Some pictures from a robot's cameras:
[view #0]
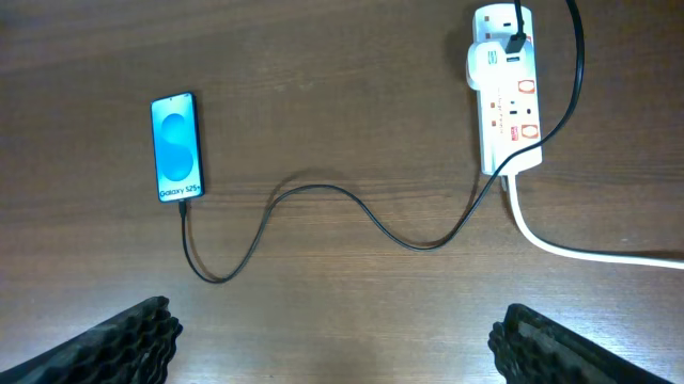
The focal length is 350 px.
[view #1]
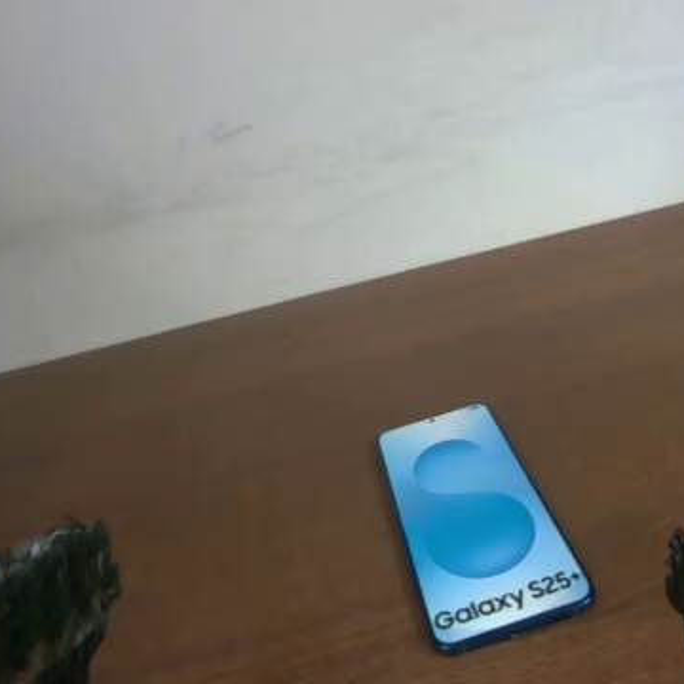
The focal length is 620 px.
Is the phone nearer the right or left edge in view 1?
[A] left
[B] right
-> B
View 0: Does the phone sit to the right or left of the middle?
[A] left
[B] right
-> A
